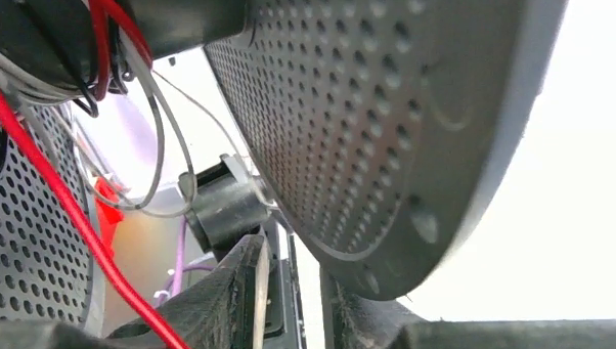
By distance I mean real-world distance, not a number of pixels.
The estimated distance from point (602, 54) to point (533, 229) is 444 mm.
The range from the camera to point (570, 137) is 597 mm.
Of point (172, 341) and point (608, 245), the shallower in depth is point (172, 341).
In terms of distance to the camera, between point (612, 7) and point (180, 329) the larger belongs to point (612, 7).
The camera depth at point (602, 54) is 739 mm.
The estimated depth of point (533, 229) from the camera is 476 mm.
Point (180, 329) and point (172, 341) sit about 10 mm from each other.
